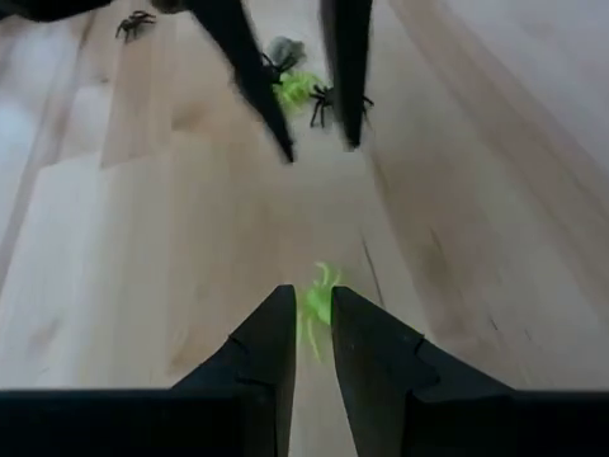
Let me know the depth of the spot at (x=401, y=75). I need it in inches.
7.8 inches

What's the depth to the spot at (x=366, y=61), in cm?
12.8 centimeters

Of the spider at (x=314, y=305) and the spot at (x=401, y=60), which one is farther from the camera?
The spot at (x=401, y=60)

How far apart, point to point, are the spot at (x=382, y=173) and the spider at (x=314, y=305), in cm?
6.2 centimeters

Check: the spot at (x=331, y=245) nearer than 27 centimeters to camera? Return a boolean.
True

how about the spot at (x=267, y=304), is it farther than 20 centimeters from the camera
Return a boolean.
False

